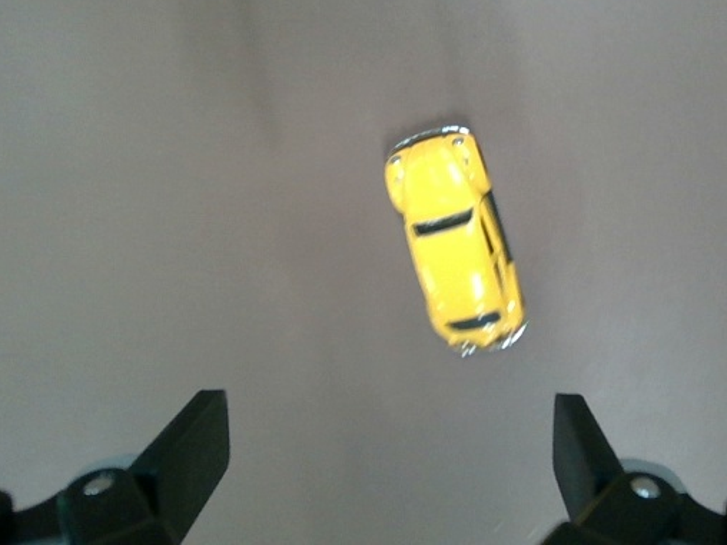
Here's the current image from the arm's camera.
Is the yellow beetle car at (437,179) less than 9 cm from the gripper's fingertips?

No.

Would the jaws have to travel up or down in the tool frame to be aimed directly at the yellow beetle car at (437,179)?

Up.

